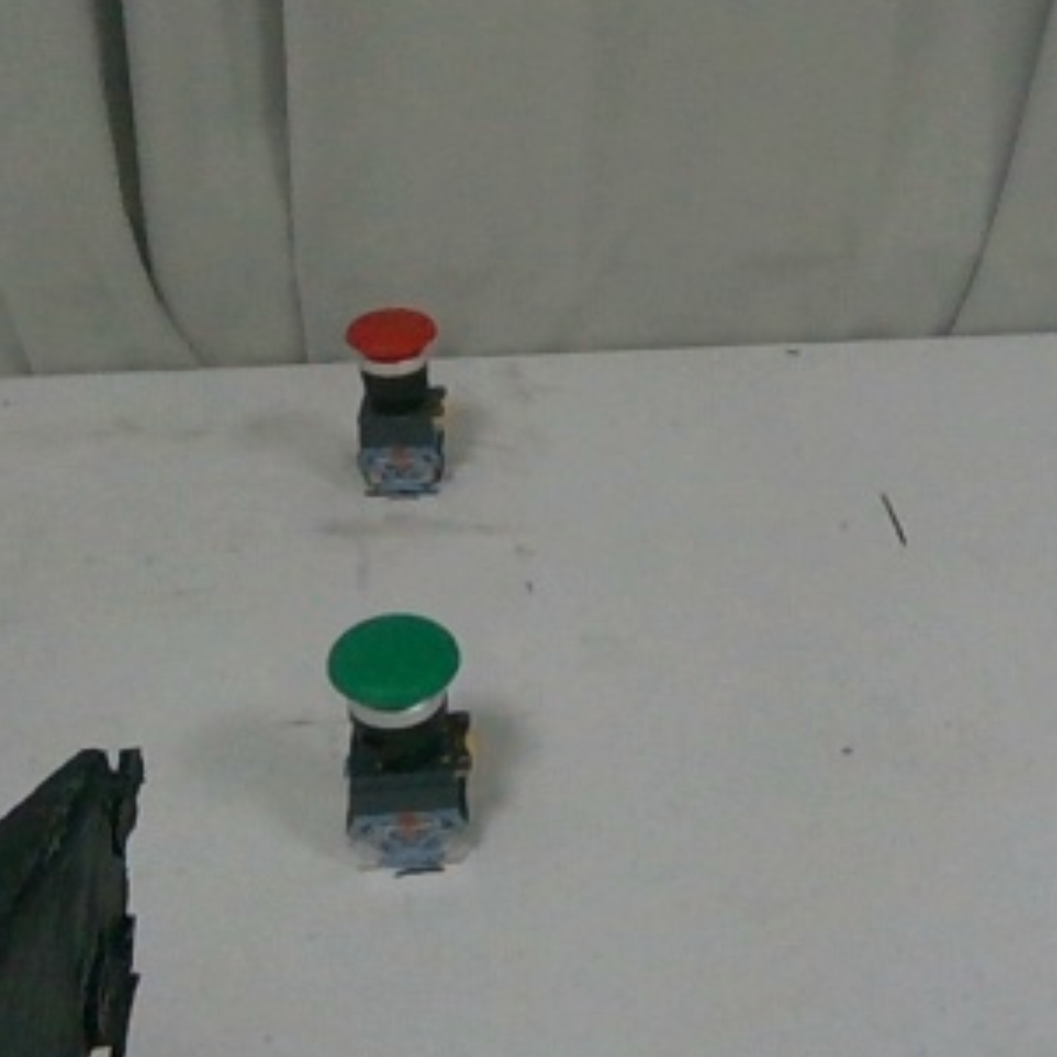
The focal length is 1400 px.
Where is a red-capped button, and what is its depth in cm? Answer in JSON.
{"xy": [390, 337], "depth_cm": 57.6}
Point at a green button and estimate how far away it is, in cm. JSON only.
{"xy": [397, 663], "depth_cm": 39.5}
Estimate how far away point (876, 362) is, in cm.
69.9
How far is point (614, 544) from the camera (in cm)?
57.1
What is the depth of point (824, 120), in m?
0.636
